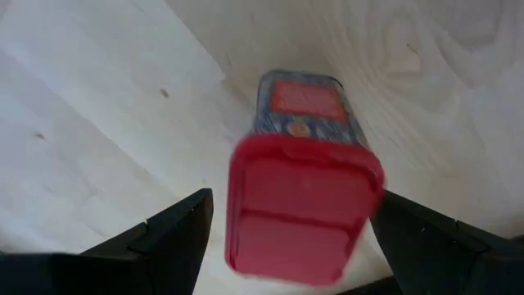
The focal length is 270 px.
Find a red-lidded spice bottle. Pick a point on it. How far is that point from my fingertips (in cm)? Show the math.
Where the fingertips would meet: pixel (288, 196), depth ≈ 11.0 cm
Red-lidded spice bottle: pixel (302, 204), depth ≈ 8.5 cm
Ahead = object depth − fingertip depth = 8.5 − 11.0 = -2.5 cm
Right of the fingertips ≈ 0.2 cm
Down from the fingertips ≈ -0.2 cm
Straight-line distance = √(ahead² + right² + down²) = √((-2.5)² + 0.2² + (-0.2)²) = 2.5 cm
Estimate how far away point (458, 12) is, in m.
0.122
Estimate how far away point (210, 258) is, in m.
0.234
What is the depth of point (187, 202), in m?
0.089
